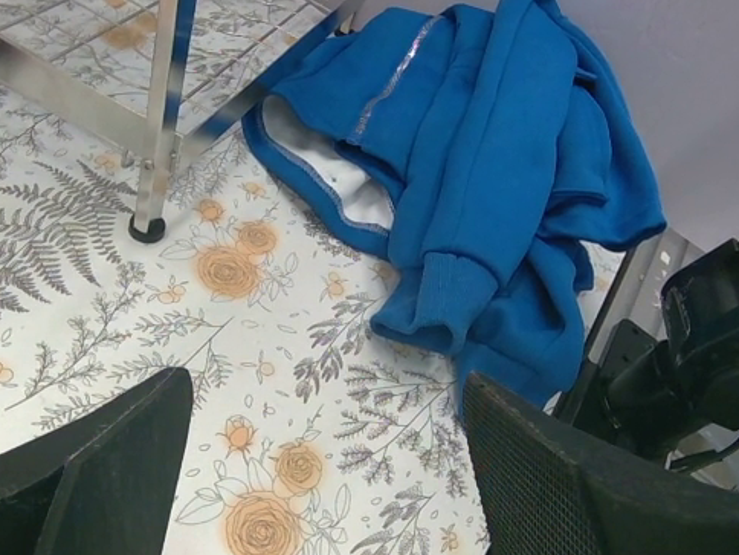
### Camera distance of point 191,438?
Measured from the camera, point 191,438 is 31.5 centimeters away.

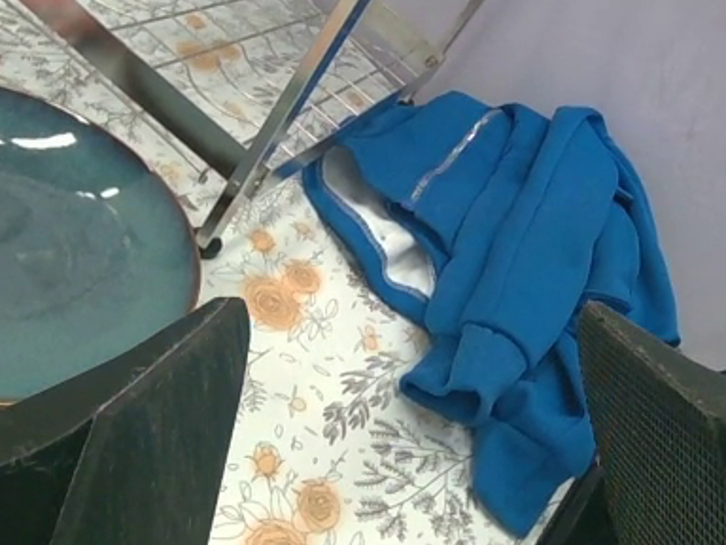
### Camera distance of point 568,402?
Measured from the camera, point 568,402 is 51.3 centimeters away.

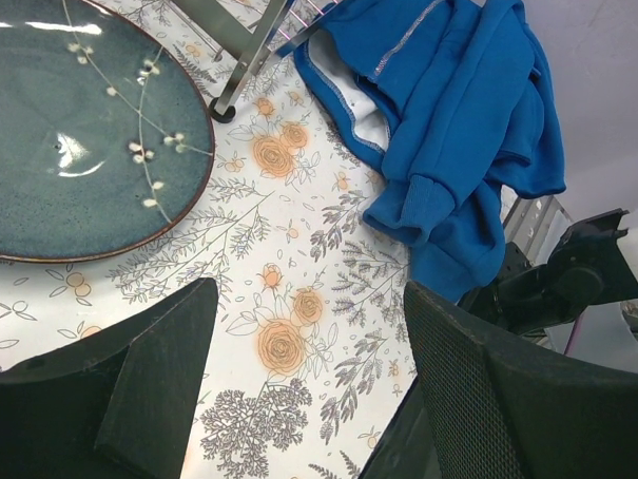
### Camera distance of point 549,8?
Measured from the camera, point 549,8 is 53.8 centimeters away.

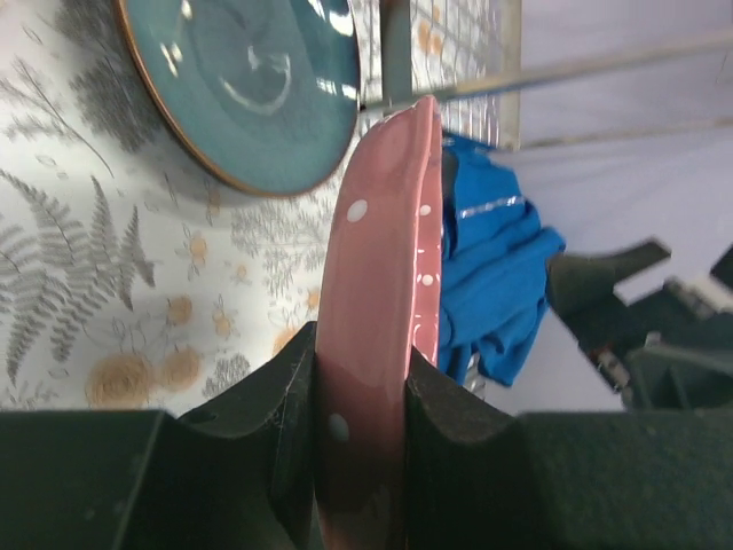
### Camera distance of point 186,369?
Measured from the camera, point 186,369 is 29.9 centimeters away.

